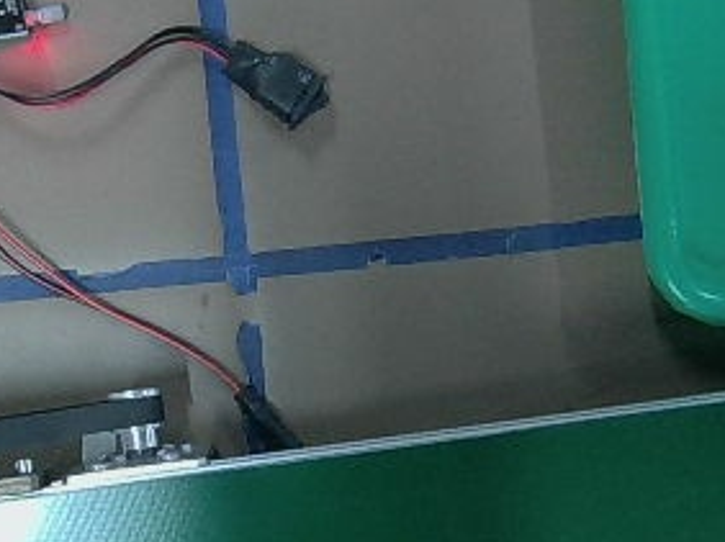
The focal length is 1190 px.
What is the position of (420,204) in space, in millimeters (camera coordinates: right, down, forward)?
(22, -25, 470)

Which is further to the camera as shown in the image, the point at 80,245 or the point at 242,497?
the point at 80,245

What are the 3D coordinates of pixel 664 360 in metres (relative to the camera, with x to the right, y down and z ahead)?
(0.115, 0.036, 0.478)

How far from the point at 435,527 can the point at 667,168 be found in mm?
164

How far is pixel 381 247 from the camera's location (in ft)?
1.54

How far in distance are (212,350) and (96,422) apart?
67 millimetres

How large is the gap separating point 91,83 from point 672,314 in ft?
0.79

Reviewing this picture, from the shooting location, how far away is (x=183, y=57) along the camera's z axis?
1.519 ft

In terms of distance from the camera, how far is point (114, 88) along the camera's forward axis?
0.46 m

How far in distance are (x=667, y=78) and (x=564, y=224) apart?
63mm

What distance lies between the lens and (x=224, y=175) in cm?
46.3

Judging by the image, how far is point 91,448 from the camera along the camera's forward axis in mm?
405

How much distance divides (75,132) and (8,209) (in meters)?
0.04

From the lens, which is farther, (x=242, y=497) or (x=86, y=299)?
(x=86, y=299)

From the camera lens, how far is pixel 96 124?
0.46 metres

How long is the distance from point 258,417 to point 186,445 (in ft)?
0.13

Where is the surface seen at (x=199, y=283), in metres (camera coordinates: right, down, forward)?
(-0.063, 0.005, 0.461)

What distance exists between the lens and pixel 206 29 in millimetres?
465

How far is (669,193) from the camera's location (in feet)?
1.50

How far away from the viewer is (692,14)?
0.48 meters
